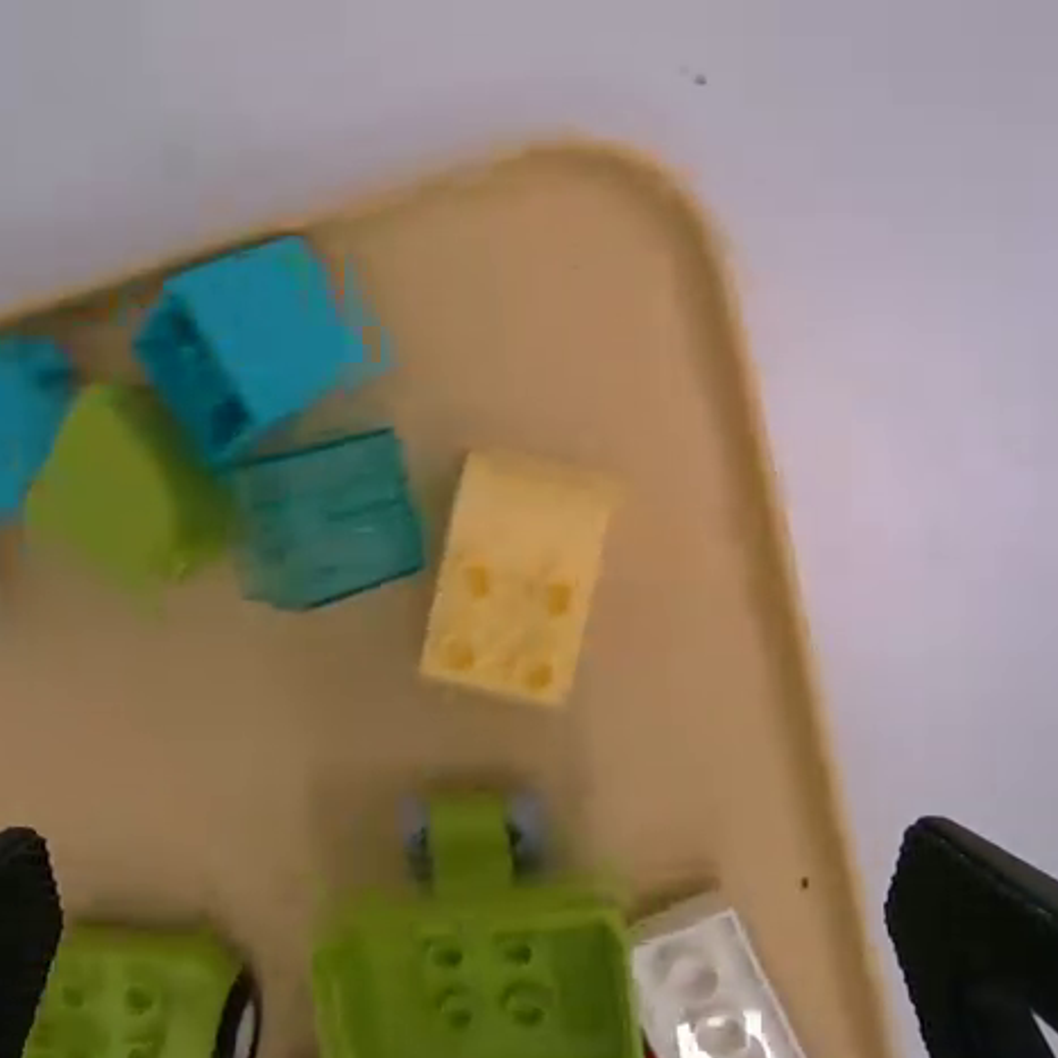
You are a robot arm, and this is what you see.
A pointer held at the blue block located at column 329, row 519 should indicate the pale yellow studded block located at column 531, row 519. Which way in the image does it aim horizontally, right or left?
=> right
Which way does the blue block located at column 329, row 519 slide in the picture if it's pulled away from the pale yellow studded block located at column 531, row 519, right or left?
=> left
